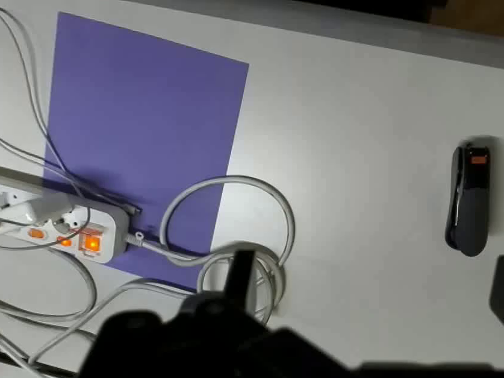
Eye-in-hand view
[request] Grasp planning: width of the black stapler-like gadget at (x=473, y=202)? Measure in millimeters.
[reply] 43 millimeters.
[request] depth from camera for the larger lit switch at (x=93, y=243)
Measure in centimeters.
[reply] 60.4 centimeters.
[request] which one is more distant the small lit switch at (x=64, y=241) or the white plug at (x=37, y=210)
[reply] The small lit switch.
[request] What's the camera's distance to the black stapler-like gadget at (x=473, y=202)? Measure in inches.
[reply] 19.8 inches.
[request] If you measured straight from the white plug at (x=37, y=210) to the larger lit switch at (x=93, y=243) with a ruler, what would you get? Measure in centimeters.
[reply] 9.5 centimeters.
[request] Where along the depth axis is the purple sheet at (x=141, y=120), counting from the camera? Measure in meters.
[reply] 0.589 meters.
